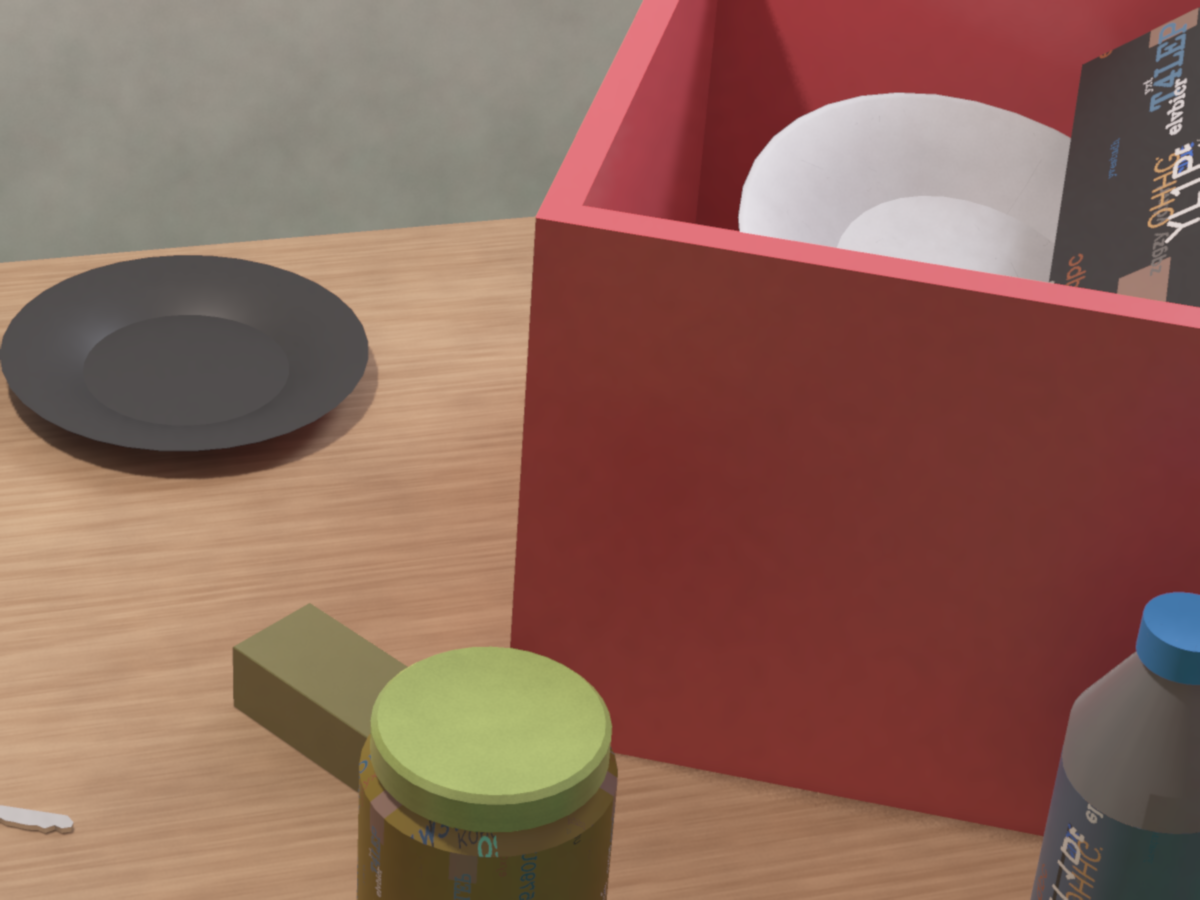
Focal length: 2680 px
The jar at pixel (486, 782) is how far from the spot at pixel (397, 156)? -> About 0.775 metres.
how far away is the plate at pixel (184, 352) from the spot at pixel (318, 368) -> About 0.064 metres.
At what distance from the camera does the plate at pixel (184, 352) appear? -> About 1.192 metres.
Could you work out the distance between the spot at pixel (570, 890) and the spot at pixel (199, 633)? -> About 0.267 metres.
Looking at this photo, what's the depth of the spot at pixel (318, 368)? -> About 1.177 metres.
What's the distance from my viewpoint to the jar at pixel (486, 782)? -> About 0.798 metres.
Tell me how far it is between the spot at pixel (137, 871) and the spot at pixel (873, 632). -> About 0.269 metres.
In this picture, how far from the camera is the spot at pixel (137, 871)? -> About 0.926 metres.
